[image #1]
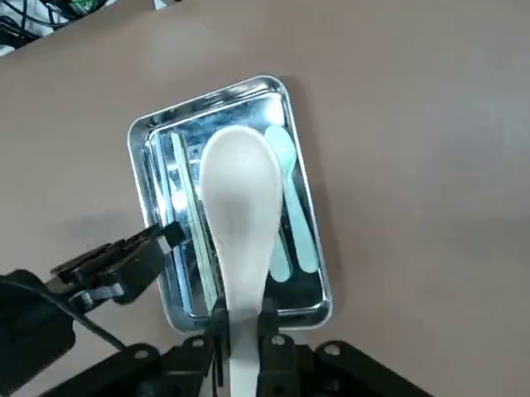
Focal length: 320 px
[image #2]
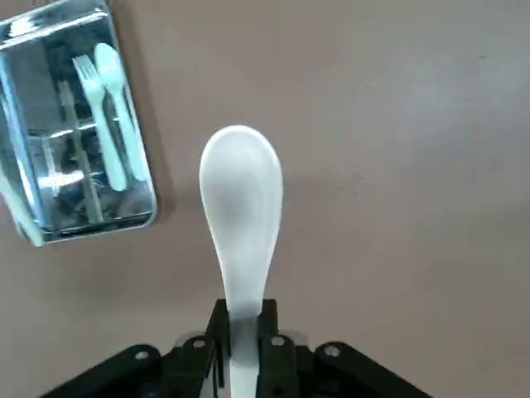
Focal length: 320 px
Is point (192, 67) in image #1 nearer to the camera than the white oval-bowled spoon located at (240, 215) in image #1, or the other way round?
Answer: the white oval-bowled spoon located at (240, 215) in image #1
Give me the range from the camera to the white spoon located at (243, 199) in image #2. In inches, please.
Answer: Estimated at 5.7 inches.
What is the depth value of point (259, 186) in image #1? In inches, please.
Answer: It's 5.8 inches away.
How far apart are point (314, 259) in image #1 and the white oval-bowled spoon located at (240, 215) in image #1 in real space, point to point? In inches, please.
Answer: I'd say 8.3 inches.
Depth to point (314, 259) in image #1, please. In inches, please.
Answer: Maybe 13.3 inches.
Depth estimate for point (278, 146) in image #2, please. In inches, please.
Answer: The depth is 14.0 inches.
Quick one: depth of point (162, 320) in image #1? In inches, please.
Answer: Maybe 16.7 inches.
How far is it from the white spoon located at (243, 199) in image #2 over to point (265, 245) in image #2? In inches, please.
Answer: Roughly 0.9 inches.
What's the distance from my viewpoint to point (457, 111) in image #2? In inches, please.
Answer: Roughly 12.4 inches.
